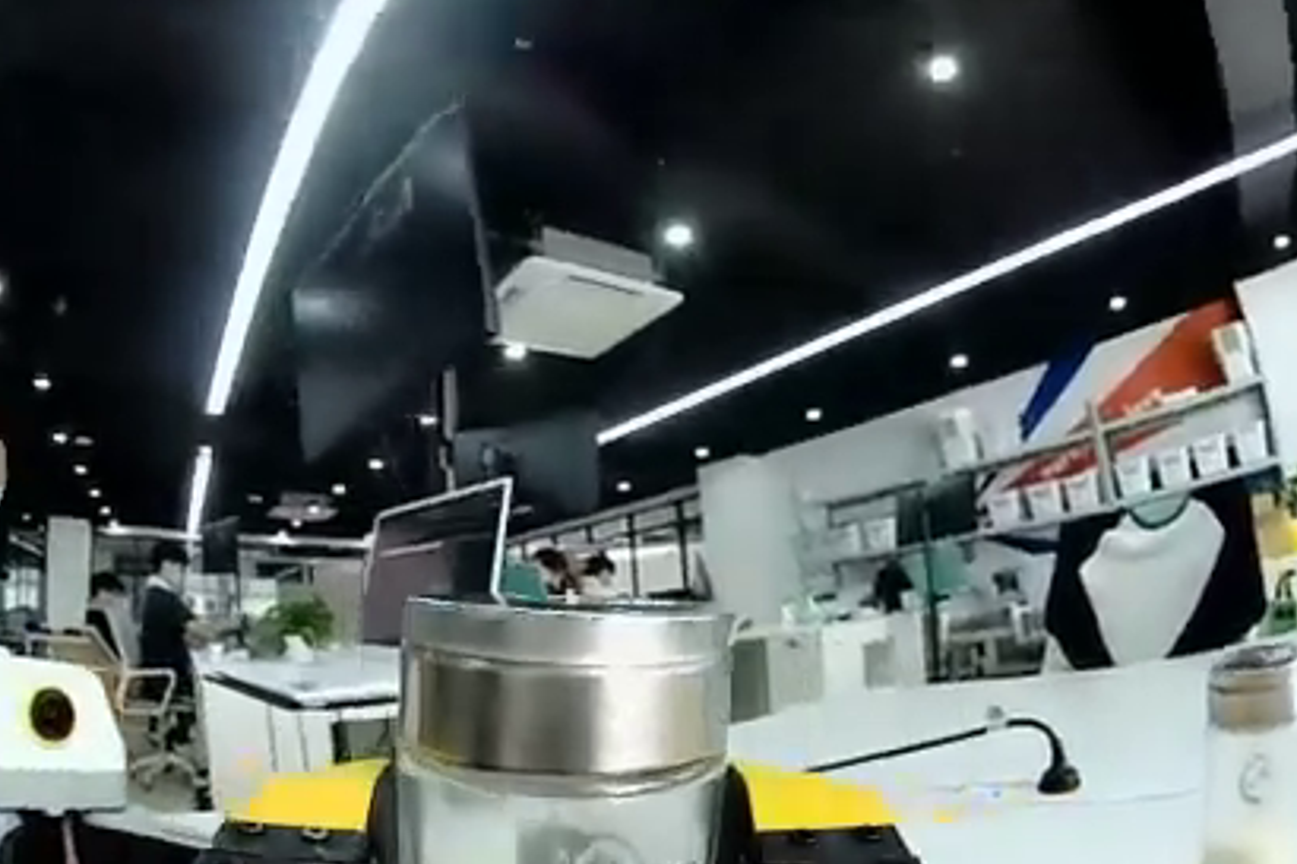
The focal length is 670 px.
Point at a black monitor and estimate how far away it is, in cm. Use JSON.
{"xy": [548, 460], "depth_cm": 214.7}
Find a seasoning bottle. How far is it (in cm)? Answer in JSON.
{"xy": [561, 729], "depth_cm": 8.6}
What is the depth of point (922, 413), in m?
4.947
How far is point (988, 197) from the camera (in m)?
2.964
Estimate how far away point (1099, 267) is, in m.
3.401
